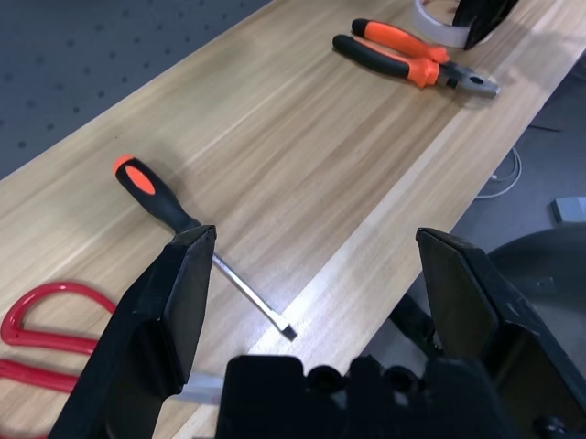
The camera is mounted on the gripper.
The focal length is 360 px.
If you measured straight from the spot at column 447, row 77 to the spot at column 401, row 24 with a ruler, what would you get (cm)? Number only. 9.7
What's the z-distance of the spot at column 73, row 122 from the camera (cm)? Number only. 30.0
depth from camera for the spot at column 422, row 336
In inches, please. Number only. 28.8
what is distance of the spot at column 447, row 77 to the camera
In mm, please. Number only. 318
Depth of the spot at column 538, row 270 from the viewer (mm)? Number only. 368
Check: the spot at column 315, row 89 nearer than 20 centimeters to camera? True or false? false
